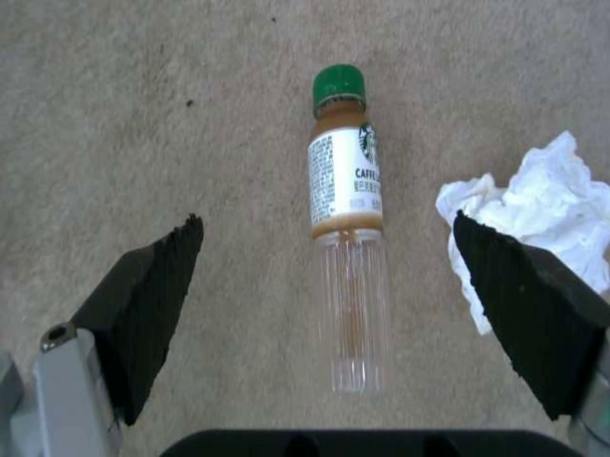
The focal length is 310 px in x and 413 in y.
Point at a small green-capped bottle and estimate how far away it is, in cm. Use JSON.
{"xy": [346, 241], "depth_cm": 20.7}
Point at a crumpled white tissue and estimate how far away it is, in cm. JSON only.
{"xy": [546, 203], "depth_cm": 20.5}
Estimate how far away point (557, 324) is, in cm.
7.8
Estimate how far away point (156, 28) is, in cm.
28.2
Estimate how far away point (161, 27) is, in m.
0.281
